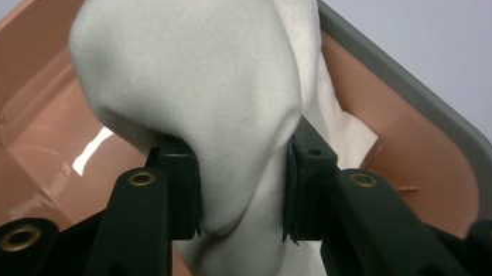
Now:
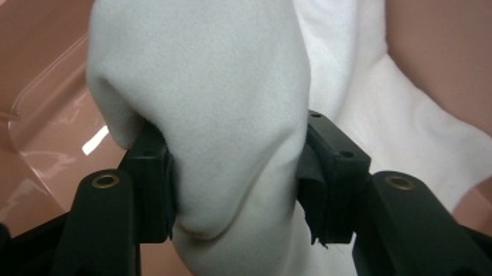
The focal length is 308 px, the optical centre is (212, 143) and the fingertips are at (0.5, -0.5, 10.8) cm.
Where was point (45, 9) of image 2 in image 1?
[25, 39]
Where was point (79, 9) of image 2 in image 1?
[52, 38]
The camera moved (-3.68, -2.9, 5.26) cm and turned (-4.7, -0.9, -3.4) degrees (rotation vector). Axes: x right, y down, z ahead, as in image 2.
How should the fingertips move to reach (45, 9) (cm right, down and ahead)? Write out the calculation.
Same point in image 1: (25, 39)
Lens distortion: small
Corrected for the turn = (25, 39) rotated by (4.7, 0.9, 3.4) degrees = (33, 0)
Parallax in x = 33 - 45 = -12 px
Pixels from centre = 33 - 212 = -179 px
Depth = (focal length * move right - pixels from centre * move ahead) / parallax = (308 * (-3.68) - (-179) * 5.26) / (-12) = (-1133.44 - (-941.54)) / (-12) = -191.9 / (-12) = 16.0 cm
Right of the camera = (x - centre x) * depth / focal length = (45 - 212) * 16.0 / 308 = -8.7 cm
Down from the camera = (y - centre y) * depth / focal length = (9 - 143) * 16.0 / 308 = -7.0 cm
From the fingertips = (right, down, depth) - fingertips = (-8.7, -7.0, 16.0) - (0.5, -0.5, 10.8) = (-9.2, -6.5, 5.2) cm
Between the fingers? no
